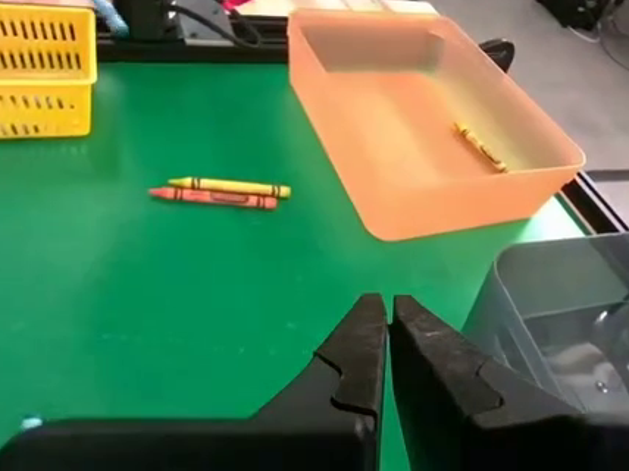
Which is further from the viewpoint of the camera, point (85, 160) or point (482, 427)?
point (85, 160)

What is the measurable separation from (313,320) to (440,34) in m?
0.381

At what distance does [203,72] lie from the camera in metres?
0.490

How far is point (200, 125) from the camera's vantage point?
17.05 inches

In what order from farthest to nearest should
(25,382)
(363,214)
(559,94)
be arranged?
(559,94)
(363,214)
(25,382)

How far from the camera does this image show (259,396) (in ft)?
0.903

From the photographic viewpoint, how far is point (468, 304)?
0.341 meters

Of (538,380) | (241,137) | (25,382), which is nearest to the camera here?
(538,380)

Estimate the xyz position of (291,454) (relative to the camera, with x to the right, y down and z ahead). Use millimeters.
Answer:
(-2, 16, 34)

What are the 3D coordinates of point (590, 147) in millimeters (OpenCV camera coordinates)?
(1263, -404, 2098)

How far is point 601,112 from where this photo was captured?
7.686ft

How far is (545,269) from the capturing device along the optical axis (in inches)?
11.82

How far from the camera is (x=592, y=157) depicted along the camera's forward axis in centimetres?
204.6

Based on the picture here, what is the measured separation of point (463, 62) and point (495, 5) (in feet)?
10.100

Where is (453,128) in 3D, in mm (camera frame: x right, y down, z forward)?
(145, -111, 489)

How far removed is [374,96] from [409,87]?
0.171ft

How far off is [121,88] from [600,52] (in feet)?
10.756

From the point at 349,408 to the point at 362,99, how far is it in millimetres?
472

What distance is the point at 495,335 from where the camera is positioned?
0.258 metres

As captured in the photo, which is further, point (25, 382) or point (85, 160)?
point (85, 160)

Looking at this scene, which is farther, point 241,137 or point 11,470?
point 241,137

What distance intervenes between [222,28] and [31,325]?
0.346 m

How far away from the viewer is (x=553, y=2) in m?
3.067
